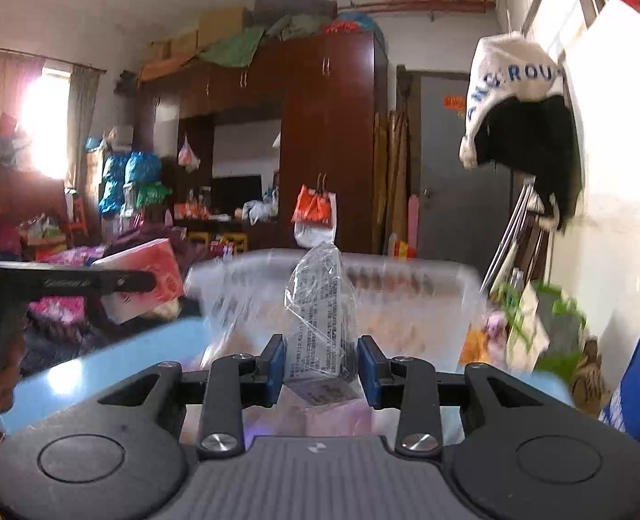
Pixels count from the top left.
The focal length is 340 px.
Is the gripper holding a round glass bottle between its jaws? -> No, it's holding a small box-shaped packet in clear plastic wrapping with printed text on it.
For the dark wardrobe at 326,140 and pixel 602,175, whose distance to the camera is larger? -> The more distant is the dark wardrobe at 326,140.
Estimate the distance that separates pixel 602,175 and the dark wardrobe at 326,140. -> Close to 203cm.
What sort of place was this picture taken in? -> It was taken in a cluttered room in what looks like a home.
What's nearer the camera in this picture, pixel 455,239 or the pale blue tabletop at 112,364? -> It looks like the pale blue tabletop at 112,364 is nearer.
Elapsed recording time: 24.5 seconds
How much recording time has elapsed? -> 24.5 seconds
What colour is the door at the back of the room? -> The door is grey.
